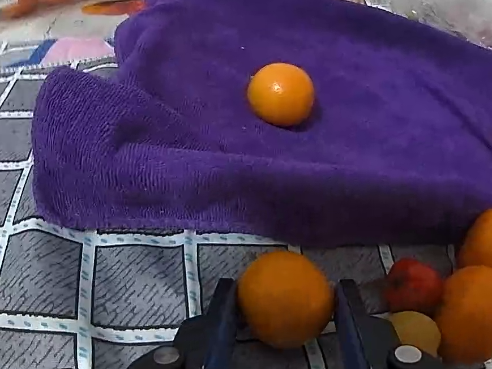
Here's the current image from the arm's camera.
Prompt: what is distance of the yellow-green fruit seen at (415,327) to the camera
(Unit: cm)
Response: 11.1 cm

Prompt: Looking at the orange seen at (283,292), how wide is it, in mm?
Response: 29 mm

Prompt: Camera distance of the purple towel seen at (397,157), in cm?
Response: 19.4 cm

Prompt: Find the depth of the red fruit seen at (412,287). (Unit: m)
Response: 0.124 m

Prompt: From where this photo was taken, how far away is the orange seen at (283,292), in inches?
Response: 4.1 in

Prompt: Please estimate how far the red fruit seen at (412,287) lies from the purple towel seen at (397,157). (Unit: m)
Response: 0.092 m

